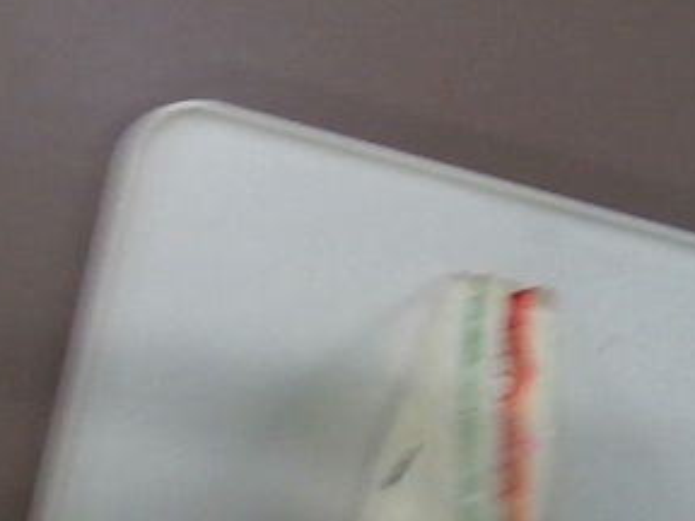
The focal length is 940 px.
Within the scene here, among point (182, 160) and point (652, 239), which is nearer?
point (182, 160)

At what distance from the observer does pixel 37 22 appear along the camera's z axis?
0.413m

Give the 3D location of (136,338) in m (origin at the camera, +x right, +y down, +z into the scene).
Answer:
(-0.098, 0.036, 0.424)

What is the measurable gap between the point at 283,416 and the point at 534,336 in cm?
12.3

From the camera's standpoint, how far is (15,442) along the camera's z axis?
0.422 metres

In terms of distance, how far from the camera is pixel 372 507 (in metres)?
0.442

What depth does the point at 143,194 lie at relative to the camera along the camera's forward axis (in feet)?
1.379

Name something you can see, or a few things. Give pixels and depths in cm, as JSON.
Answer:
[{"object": "sandwich", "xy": [464, 447], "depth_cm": 44.6}, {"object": "tray", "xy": [225, 375], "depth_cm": 43.0}]

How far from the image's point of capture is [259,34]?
42.6cm

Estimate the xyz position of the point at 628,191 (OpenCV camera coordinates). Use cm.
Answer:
(12.8, -3.0, 45.0)

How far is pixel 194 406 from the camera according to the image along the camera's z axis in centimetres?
42.9

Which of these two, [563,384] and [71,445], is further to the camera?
[563,384]

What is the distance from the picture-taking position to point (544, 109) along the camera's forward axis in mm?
443

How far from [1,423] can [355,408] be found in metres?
0.167

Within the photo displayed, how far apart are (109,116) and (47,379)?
0.407 feet

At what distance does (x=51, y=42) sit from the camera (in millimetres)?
415

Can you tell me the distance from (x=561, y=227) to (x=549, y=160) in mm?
31

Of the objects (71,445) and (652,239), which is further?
(652,239)
